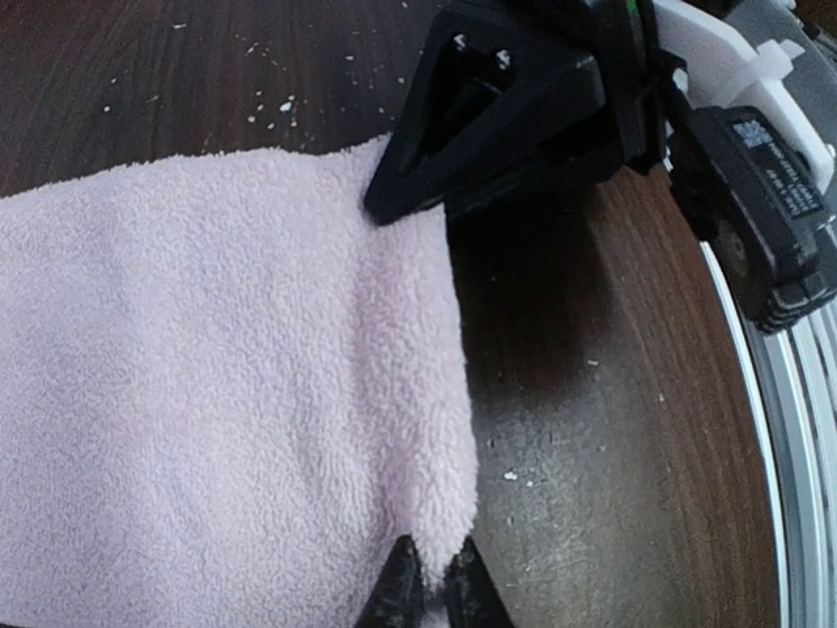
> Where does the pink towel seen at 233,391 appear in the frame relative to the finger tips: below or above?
above
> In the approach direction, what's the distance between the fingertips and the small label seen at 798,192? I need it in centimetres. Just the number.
1.1
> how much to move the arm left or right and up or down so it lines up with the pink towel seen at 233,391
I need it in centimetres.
5.8 to the left, 2.2 up
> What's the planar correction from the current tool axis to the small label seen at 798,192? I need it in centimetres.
7.6 to the right, 8.5 up
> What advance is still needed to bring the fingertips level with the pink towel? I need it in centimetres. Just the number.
3.5
